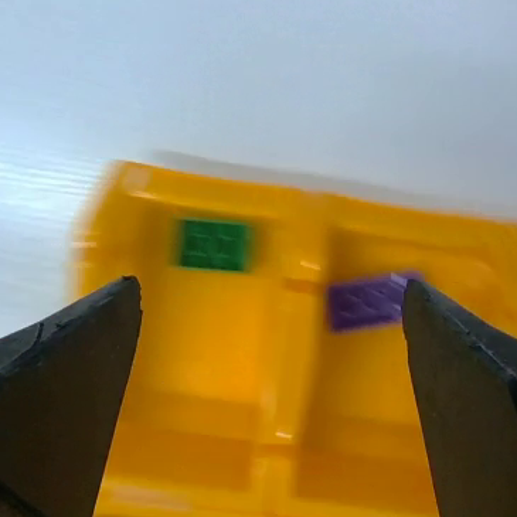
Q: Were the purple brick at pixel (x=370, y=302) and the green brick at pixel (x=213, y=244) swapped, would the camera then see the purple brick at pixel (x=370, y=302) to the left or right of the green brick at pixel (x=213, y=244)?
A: left
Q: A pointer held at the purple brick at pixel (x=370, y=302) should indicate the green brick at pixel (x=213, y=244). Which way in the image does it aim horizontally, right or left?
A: left
